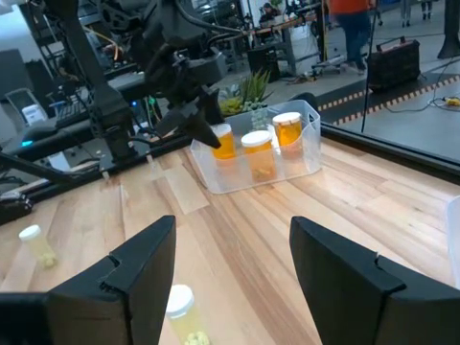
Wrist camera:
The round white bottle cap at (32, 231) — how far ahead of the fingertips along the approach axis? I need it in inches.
10.7
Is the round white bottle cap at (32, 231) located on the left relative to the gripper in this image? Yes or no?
yes
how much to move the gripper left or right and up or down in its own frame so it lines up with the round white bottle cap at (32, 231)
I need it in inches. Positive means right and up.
-10.0, -6.6
